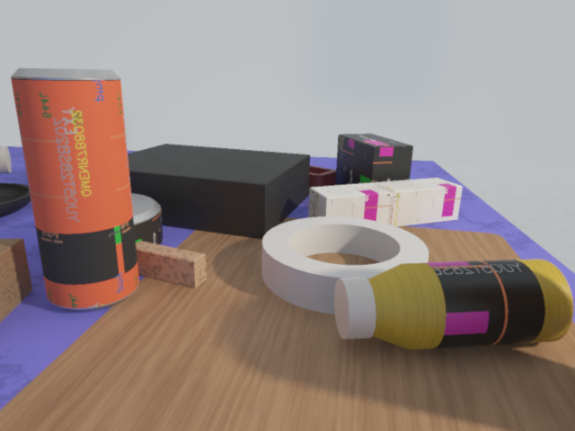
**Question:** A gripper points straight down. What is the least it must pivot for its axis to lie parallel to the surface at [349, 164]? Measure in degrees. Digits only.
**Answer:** 0

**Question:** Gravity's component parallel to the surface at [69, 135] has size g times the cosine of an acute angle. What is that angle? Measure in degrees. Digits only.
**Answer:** 0

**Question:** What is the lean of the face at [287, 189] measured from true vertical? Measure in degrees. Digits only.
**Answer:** 0

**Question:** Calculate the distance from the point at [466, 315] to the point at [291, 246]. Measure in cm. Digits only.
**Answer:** 13.9

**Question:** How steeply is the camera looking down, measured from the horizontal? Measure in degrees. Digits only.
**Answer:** 18

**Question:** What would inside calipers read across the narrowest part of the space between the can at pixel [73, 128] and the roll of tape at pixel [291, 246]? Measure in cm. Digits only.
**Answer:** 8.0

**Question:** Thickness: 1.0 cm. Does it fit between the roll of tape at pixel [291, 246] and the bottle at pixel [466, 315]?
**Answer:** no

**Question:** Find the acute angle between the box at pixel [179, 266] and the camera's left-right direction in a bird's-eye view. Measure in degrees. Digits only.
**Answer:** 23

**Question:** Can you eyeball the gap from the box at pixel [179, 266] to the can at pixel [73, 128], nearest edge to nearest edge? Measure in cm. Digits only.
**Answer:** 0.5

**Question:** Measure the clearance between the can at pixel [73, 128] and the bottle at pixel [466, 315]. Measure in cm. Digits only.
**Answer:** 12.3

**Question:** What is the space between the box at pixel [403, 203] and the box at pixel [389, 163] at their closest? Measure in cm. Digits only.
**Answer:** 1.9

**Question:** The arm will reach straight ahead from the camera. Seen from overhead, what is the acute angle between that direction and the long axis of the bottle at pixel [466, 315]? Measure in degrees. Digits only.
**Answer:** 82

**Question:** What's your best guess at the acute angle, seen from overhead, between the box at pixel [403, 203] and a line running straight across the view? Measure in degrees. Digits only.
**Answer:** 21

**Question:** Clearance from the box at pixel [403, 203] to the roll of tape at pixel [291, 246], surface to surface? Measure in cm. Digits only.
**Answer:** 1.9

